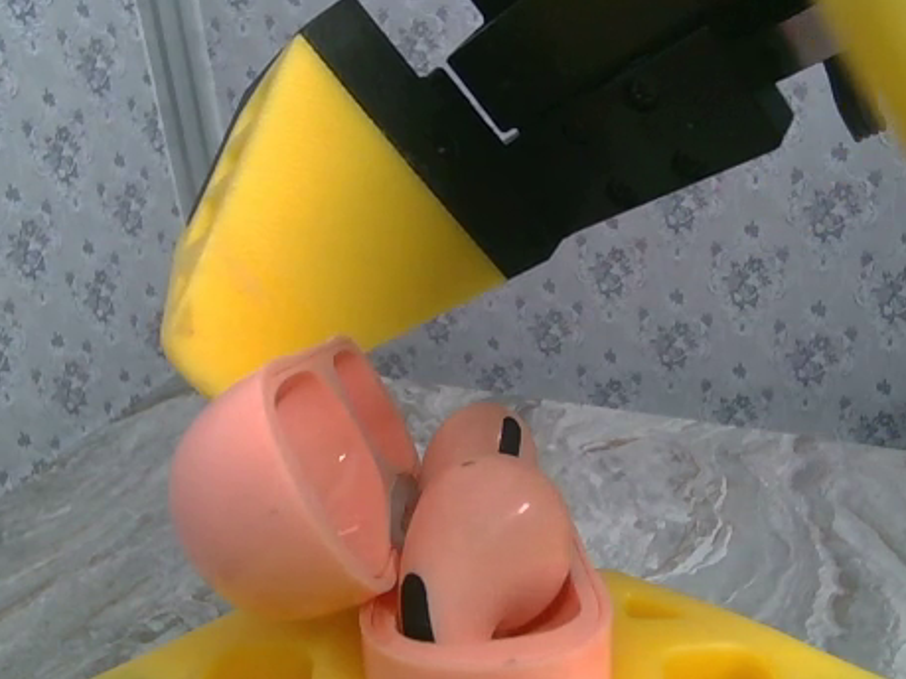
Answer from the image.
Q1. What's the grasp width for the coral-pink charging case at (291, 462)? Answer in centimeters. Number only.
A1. 2.1

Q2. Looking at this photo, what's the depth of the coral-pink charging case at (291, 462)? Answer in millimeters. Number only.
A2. 60

